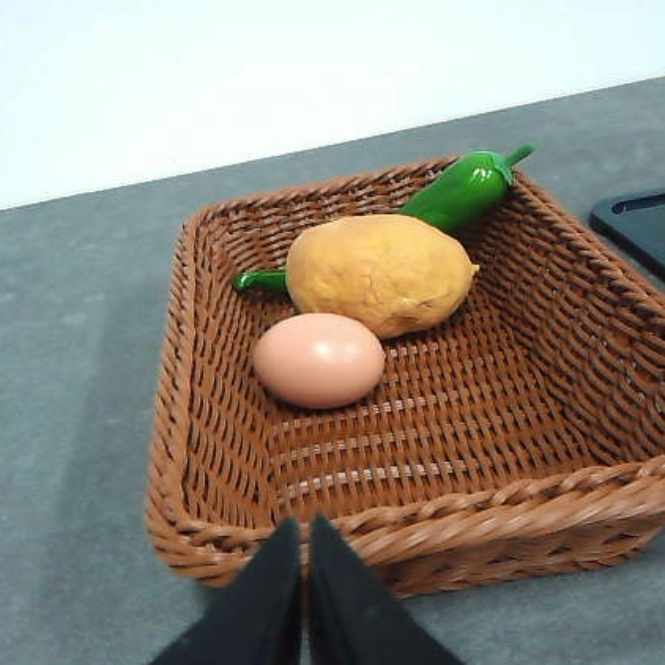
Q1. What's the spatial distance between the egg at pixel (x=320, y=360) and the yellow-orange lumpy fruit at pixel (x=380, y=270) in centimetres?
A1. about 5.9 centimeters

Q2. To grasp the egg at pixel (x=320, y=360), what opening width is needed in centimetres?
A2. about 5.9 centimeters

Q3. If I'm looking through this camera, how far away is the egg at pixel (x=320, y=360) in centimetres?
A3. about 31.0 centimeters

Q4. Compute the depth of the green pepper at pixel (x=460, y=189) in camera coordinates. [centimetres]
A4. about 38.7 centimeters

